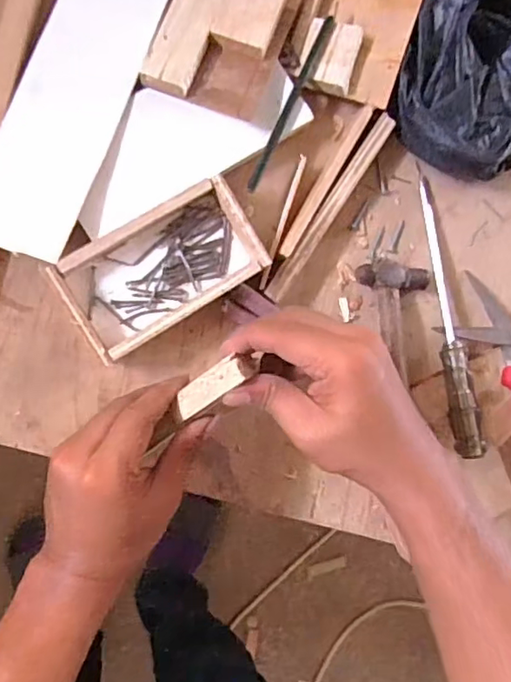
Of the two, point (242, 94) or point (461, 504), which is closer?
point (461, 504)

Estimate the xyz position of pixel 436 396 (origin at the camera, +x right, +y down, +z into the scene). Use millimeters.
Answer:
(148, 45, 469)

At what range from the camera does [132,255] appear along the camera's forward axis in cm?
42.1

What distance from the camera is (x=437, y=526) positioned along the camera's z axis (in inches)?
12.99

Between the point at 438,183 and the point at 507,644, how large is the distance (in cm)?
34.6

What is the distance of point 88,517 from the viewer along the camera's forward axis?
342 mm

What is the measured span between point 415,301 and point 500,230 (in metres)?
0.104

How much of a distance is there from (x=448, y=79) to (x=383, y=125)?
6.5cm

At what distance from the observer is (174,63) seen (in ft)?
1.333

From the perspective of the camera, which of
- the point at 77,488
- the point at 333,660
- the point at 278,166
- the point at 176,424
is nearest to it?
the point at 77,488

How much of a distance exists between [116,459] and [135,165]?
21.9 centimetres

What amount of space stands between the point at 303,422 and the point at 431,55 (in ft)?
1.061

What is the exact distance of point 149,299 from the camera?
1.388ft

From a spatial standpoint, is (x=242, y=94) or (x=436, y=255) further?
(x=436, y=255)

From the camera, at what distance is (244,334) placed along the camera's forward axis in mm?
348

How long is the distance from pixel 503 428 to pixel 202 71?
370 mm

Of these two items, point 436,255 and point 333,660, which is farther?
point 333,660

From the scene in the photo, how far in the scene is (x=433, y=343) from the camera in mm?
481

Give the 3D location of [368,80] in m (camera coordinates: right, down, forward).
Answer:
(0.091, -0.211, 0.451)

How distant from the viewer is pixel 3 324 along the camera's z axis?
421mm

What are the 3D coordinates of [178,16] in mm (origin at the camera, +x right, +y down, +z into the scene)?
(-58, -243, 413)

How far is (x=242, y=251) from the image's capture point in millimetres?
437

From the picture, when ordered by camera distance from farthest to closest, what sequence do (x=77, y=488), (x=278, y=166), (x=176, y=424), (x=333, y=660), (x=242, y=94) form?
(x=333, y=660) → (x=278, y=166) → (x=242, y=94) → (x=176, y=424) → (x=77, y=488)
